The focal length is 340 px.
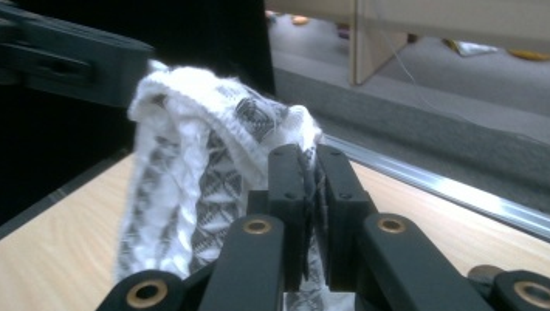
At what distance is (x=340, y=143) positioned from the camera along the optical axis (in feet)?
4.89

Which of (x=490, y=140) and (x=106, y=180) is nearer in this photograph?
(x=106, y=180)

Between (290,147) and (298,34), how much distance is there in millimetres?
2449

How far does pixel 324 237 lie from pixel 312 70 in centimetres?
200.1

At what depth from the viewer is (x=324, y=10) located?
1673mm

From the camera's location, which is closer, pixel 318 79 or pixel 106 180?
pixel 106 180

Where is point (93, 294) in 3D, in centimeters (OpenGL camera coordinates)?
(-21.6, -16.6, -40.0)

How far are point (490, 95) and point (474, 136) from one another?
1.122 ft

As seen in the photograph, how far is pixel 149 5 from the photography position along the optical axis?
4.013 ft

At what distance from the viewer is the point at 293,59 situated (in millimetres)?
2135

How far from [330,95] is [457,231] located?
1.45 m

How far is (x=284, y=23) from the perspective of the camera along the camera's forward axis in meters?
2.58

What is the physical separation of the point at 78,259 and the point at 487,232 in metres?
0.51

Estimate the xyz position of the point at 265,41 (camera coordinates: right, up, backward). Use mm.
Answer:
(-39, 474, -1381)

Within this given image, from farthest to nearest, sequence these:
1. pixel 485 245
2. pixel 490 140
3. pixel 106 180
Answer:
pixel 490 140, pixel 106 180, pixel 485 245

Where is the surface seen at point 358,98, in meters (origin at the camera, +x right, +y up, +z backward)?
(0.427, 0.294, -1.719)

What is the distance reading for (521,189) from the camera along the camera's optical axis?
1.19 meters

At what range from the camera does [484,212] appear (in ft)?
3.72

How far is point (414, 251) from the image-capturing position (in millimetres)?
63

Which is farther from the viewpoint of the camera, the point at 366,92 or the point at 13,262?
the point at 366,92

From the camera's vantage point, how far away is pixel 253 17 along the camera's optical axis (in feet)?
4.37

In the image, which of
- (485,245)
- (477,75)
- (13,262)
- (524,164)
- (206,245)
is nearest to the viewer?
(206,245)

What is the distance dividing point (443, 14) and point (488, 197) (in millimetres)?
741
